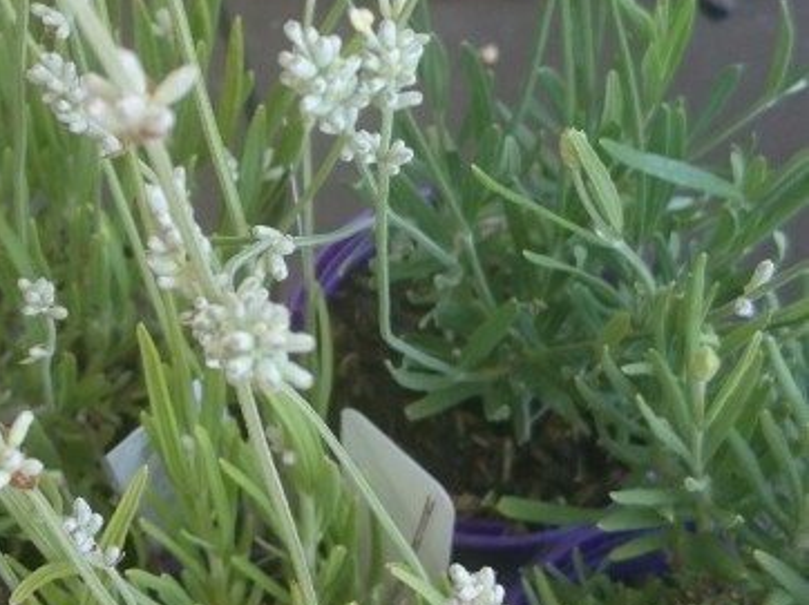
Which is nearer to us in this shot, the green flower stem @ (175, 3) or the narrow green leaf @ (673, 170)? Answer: The green flower stem
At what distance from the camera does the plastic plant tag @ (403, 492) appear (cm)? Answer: 57.2 cm
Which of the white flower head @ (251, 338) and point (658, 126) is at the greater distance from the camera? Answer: Point (658, 126)
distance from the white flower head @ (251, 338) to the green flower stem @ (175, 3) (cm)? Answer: 10.6 cm
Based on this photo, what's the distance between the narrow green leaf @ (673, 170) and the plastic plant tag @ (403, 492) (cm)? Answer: 11.4 cm
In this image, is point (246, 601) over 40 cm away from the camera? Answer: Yes
